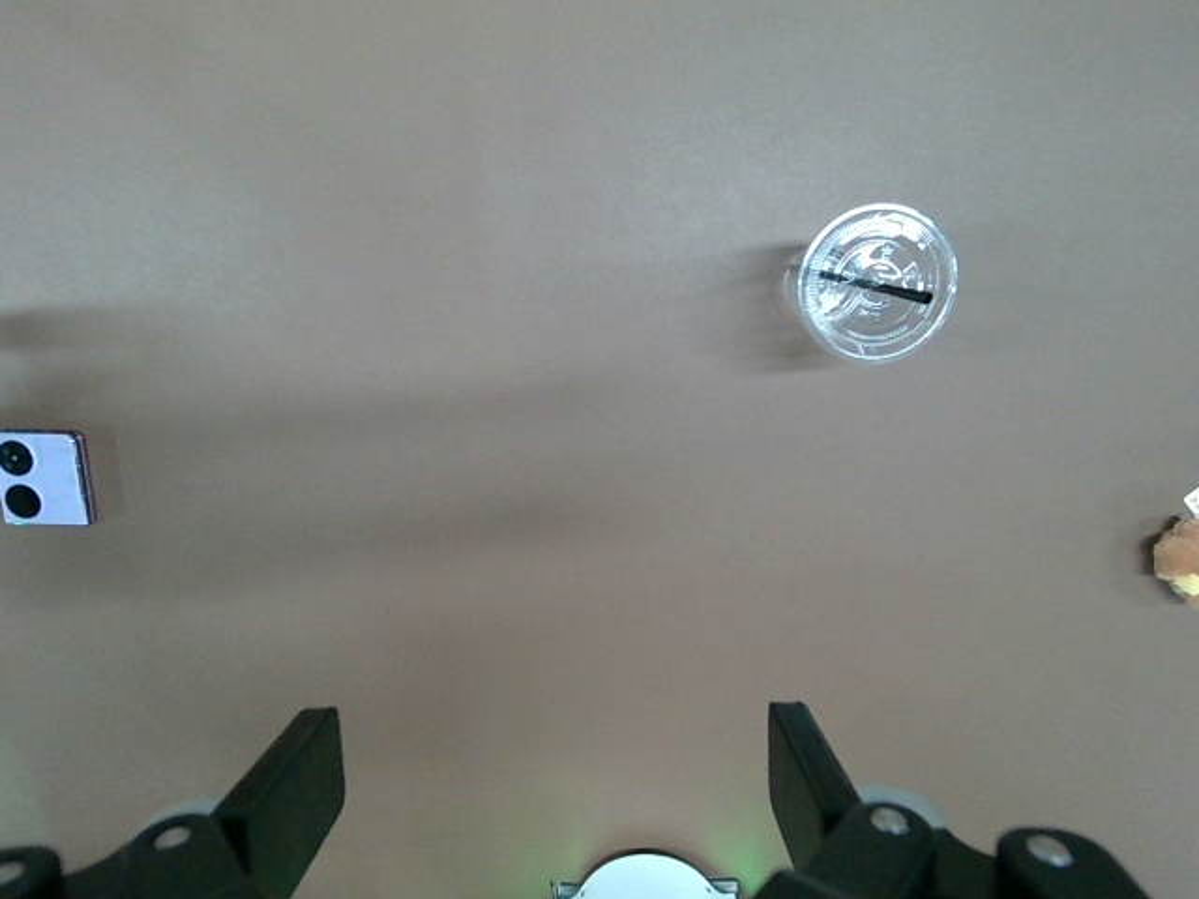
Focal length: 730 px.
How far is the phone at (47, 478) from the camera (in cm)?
66.8
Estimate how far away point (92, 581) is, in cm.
67.2
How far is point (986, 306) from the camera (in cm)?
57.5
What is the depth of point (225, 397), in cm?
62.5
